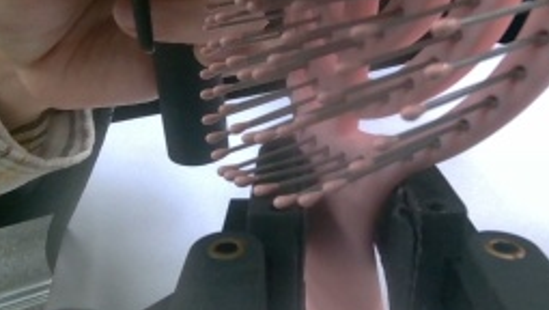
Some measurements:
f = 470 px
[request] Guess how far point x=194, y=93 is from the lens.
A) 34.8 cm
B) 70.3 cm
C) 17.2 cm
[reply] C
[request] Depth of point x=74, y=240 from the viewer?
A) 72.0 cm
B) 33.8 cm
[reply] B
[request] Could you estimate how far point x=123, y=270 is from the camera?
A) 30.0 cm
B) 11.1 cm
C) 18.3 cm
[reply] A
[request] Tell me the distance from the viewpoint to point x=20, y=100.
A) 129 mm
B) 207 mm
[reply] B
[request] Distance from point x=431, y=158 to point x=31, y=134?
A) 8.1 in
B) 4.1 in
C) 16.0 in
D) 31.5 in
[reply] A
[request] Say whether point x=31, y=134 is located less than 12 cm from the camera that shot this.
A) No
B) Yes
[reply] A
